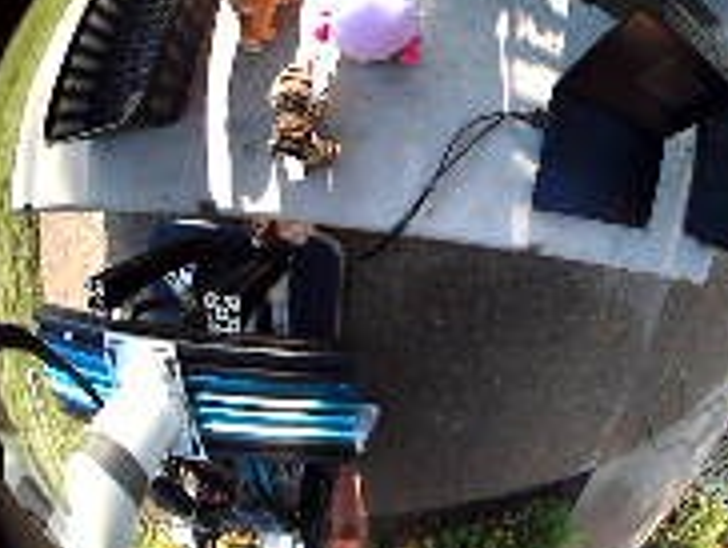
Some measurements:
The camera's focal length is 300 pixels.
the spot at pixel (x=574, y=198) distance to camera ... 47.7 cm.
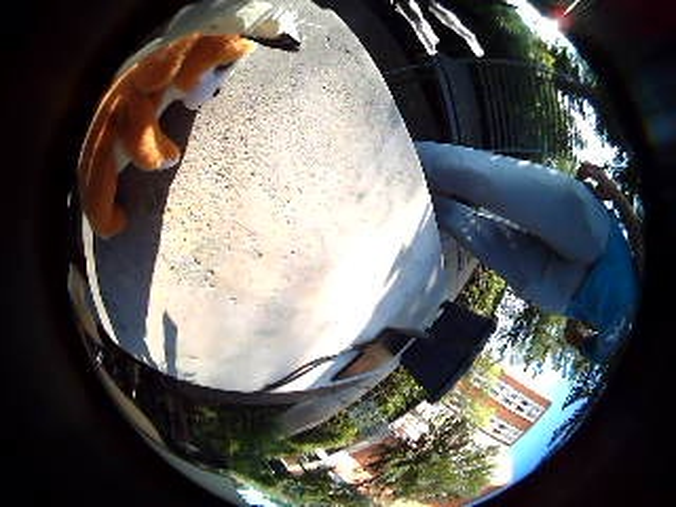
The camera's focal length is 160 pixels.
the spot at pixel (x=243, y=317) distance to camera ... 15.3 cm.
